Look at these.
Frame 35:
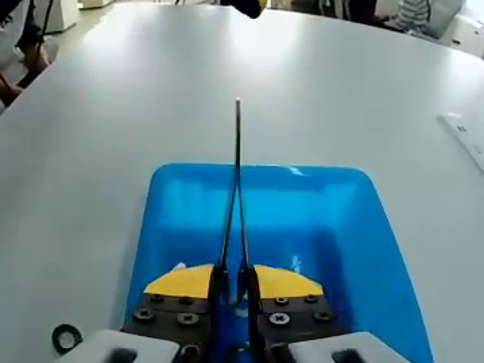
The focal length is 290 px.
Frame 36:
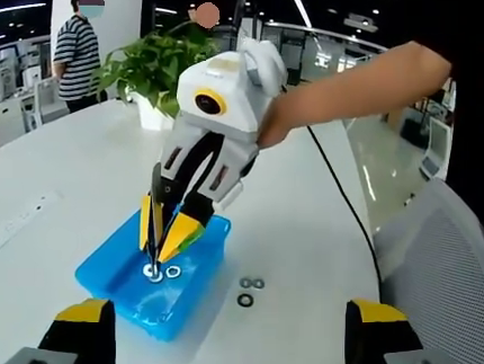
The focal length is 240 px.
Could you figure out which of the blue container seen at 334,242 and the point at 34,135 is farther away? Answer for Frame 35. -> the point at 34,135
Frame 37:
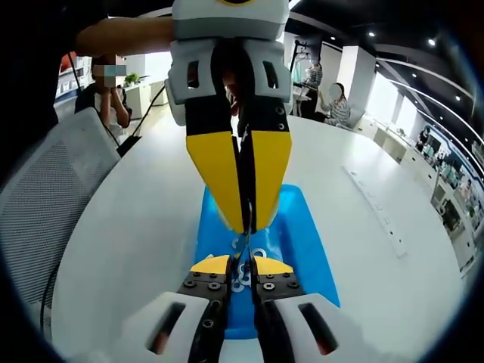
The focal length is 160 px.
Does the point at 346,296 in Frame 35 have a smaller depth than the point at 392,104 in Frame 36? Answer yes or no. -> yes
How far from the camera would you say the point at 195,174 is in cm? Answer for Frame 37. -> approximately 28.2cm
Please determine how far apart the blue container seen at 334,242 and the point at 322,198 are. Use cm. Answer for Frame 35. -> approximately 3.2cm
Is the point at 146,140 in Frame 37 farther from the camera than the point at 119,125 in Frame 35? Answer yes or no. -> yes
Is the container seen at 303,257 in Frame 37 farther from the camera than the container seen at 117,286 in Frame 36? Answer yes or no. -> no
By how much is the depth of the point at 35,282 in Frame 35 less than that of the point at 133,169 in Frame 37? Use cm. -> 13.2cm
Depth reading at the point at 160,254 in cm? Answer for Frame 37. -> approximately 16.0cm
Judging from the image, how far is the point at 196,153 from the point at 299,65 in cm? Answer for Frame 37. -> approximately 199.8cm
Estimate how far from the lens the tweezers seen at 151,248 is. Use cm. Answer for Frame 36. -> approximately 18.9cm
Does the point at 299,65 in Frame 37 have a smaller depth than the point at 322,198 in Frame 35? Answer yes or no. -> no
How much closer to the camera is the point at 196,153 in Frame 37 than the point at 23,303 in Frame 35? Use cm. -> 5.8cm
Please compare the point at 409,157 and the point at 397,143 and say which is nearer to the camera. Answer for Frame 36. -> the point at 409,157
